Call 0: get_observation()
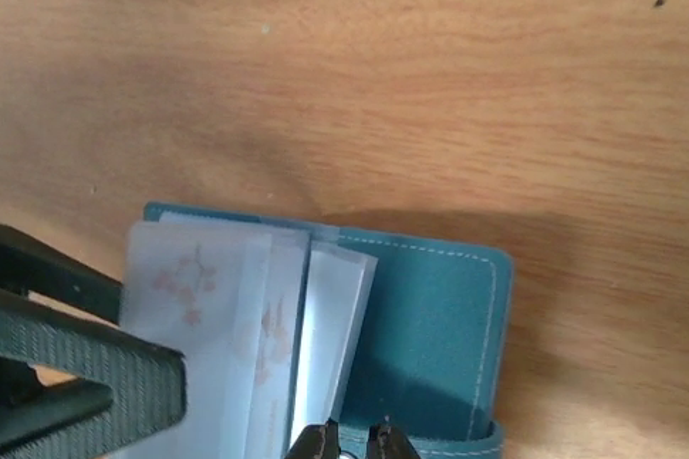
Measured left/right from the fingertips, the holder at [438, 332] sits 2 centimetres right.
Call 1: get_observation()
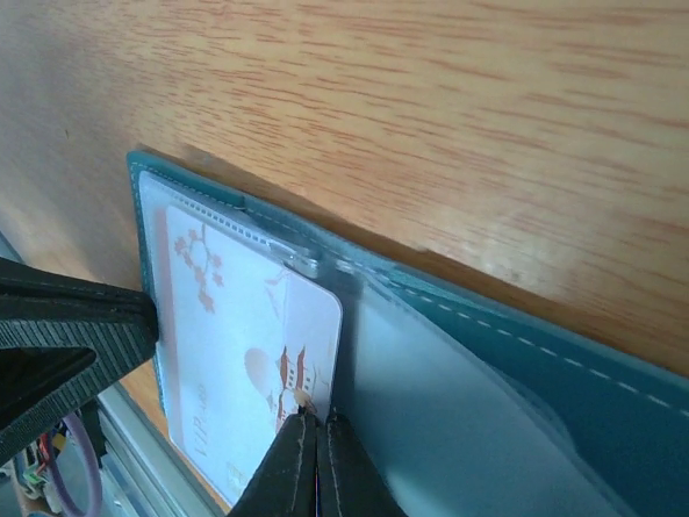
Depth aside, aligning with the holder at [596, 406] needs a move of 3 centimetres right and 3 centimetres up.
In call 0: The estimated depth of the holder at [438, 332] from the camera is 14 centimetres.
